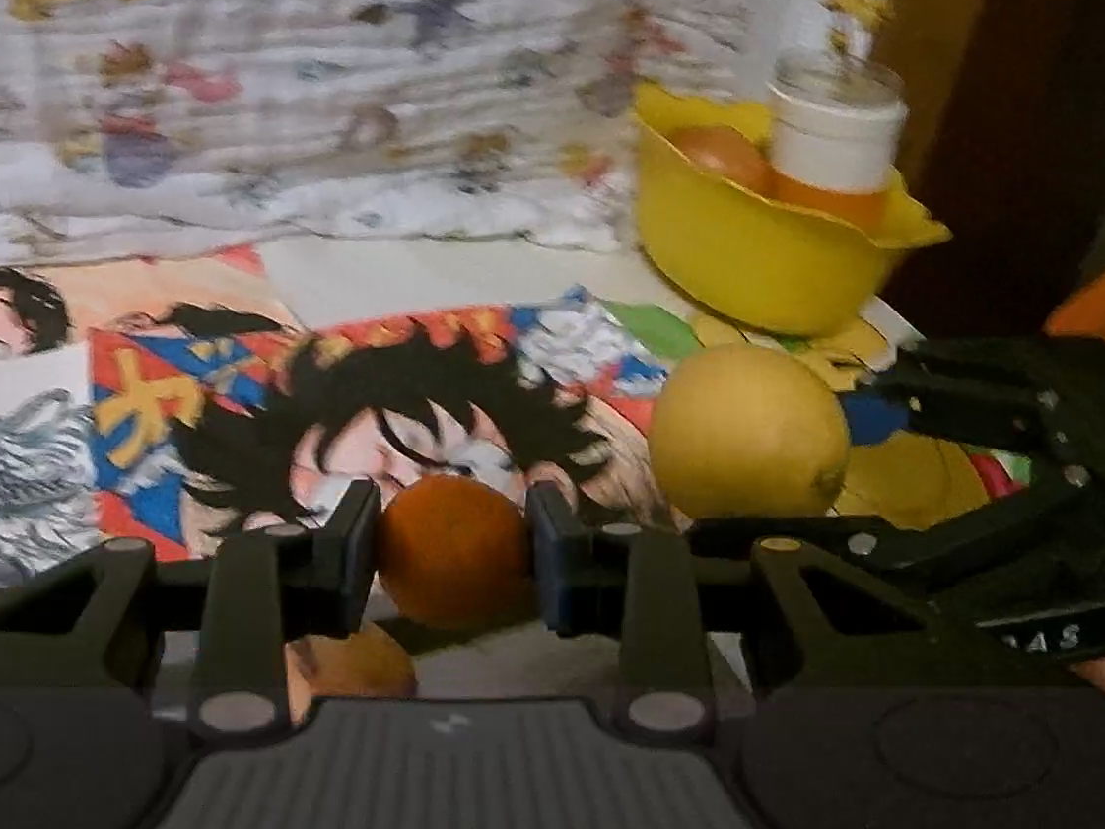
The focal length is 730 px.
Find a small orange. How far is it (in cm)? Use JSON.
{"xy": [453, 543], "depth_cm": 13.5}
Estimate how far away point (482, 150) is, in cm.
45.1
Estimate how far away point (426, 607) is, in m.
0.135
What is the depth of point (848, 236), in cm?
34.9
